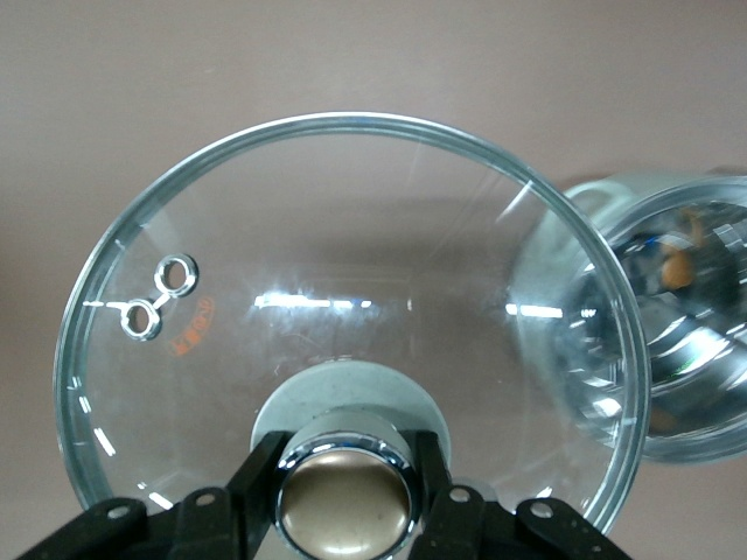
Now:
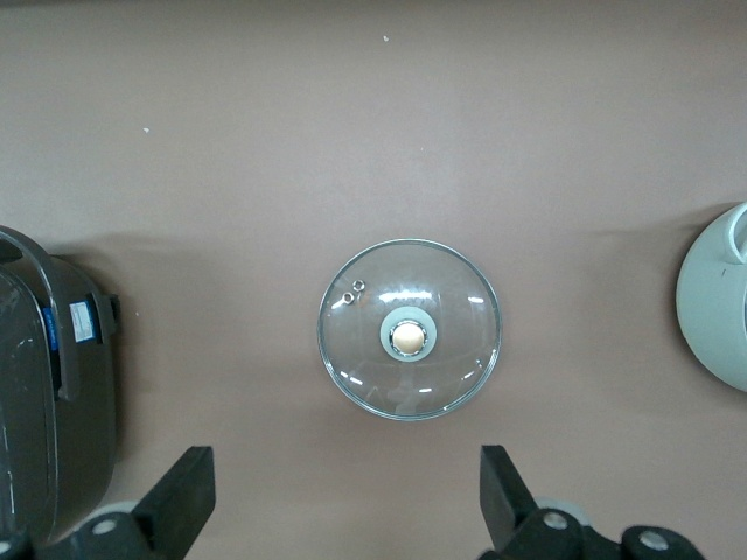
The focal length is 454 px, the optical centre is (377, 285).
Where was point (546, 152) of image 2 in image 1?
[373, 86]
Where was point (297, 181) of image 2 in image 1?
[53, 104]
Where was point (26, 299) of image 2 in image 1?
out of view
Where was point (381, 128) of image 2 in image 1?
[157, 39]
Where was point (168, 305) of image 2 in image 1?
out of view
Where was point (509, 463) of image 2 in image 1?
on the gripper
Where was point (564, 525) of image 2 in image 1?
on the gripper
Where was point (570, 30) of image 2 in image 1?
out of view
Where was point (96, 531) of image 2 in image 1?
on the gripper
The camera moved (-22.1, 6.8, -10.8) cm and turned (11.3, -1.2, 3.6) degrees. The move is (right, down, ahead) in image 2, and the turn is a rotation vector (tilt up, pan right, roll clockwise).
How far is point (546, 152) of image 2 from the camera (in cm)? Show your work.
Match in image 1: (373, 86)
Lens distortion: small
Without the rotation = (373, 86) rotated by (-11.3, 1.2, -3.6) degrees = (373, 186)
Disparity in x = 373 - 546 = -173 px
Pixels from centre = 373 - 377 = -4 px
Depth = (focal length × move right - pixels from centre × move ahead) / disparity = (454 × (-22.1) - (-4) × (-10.8)) / (-173) = (-10033.4 - 43.2) / (-173) = -10076.6 / (-173) = 58.2 cm
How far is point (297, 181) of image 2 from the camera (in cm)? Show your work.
Match in image 1: (53, 104)
Lens distortion: small
Without the rotation = (53, 104) rotated by (-11.3, 1.2, -3.6) degrees = (76, 222)
Disparity in x = 76 - 297 = -221 px
Pixels from centre = 76 - 377 = -301 px
Depth = (focal length × move right - pixels from centre × move ahead) / disparity = (454 × (-22.1) - (-301) × (-10.8)) / (-221) = (-10033.4 - 3250.8) / (-221) = -13284.2 / (-221) = 60.1 cm
